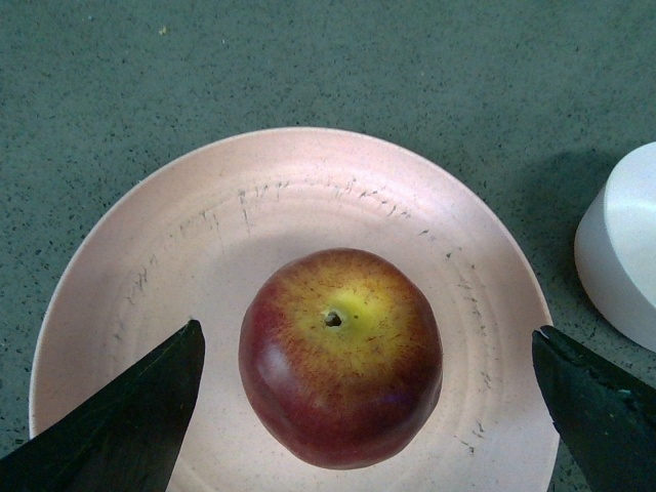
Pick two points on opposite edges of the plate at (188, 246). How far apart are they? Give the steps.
Physical size ≈ 22.3 cm
Edges: (47, 310), (547, 310)
Size in pixels = 547 - 47 = 500 px
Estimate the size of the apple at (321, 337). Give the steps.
Physical size ≈ 7.2 cm
Edges: (266, 282), (416, 432)
Size in pixels = √((416 - 266)² + (432 - 282)²) = 212 px
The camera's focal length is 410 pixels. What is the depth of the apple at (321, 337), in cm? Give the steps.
Distance from the camera = focal length · physical size / size in pixels = 410 · 7.2 / 212 = 13.9 cm
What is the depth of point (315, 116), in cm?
27.0
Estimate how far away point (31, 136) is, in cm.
25.2
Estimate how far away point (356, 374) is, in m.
0.123
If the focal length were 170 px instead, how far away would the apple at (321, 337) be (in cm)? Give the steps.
Distance from the camera = focal length · physical size / size in pixels = 170 · 7.2 / 212 = 5.8 cm
